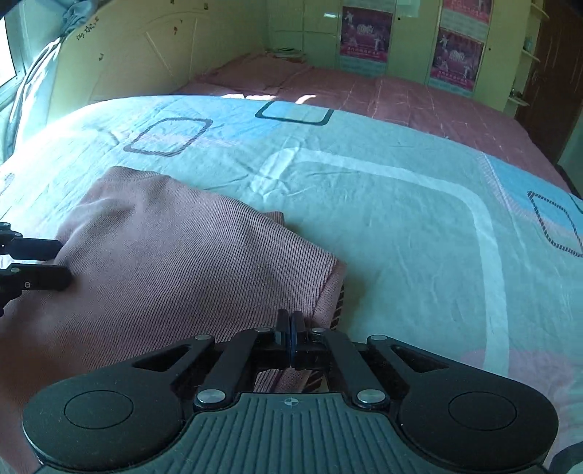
### Where along the depth axis is the surface at (390,185), counting from the camera? [m] Answer in JSON.
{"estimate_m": 0.257}

### Where along the depth axis is the surface at (441,263), counting from the camera? [m] Answer in JSON.
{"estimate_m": 0.195}

### Where along the depth axis is the surface at (462,201), counting from the camera? [m] Answer in JSON.
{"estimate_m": 0.248}

### Where along the depth axis is the surface at (450,297), counting from the camera? [m] Answer in JSON.
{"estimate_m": 0.176}

### Where along the depth axis is the surface at (430,162), counting from the camera? [m] Answer in JSON.
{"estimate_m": 0.288}

### Where along the depth axis is the surface at (464,343), counting from the camera? [m] Answer in JSON.
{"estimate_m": 0.153}

### Guess how far the surface at (442,352) is from the lens. [m] Answer in JSON.
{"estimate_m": 0.151}

